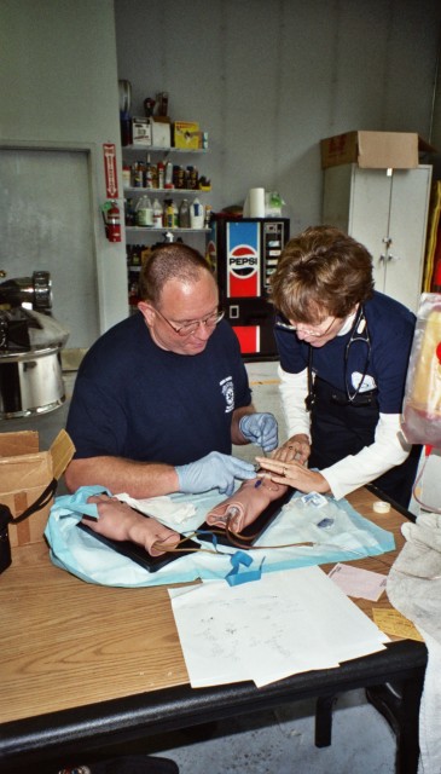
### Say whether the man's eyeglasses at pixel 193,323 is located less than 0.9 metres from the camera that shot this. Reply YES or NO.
NO.

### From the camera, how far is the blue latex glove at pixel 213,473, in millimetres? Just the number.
1812

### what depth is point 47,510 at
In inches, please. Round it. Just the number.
65

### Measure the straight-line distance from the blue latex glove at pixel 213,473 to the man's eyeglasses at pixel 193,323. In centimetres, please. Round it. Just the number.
38

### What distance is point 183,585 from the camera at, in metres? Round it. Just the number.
1.50

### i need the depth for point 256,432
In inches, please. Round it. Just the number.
85

